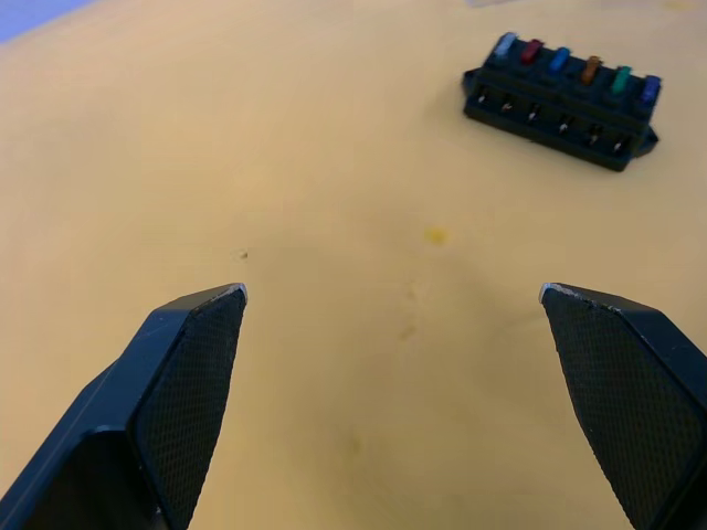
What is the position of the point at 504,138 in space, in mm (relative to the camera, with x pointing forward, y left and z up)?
(252, -88, 70)

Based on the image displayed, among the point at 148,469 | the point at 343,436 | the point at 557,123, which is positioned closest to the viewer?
the point at 148,469

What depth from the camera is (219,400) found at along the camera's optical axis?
0.278 ft

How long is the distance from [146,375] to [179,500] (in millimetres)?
22

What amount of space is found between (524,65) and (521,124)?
0.100ft

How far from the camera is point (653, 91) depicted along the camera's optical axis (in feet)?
0.711

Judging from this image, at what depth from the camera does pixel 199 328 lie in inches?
2.91

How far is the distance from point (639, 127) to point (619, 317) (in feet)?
0.618

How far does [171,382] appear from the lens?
2.50 inches

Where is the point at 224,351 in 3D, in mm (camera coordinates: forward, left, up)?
(88, 26, -19)

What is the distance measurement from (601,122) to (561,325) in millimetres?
173

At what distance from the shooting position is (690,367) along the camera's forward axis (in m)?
0.062

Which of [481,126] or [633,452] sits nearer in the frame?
[633,452]

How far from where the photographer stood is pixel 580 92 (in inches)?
8.65

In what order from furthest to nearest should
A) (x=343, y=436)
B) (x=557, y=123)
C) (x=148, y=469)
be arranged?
(x=557, y=123) → (x=343, y=436) → (x=148, y=469)

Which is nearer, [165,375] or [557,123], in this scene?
[165,375]

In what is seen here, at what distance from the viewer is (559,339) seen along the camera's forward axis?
9.6cm

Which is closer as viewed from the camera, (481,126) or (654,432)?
(654,432)

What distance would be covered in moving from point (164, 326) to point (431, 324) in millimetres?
121

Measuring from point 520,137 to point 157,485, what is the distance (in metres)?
0.251

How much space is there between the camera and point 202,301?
0.267 ft

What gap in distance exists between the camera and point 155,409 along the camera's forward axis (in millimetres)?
59

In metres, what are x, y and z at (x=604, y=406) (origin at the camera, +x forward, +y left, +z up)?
(0.079, -0.046, -0.027)
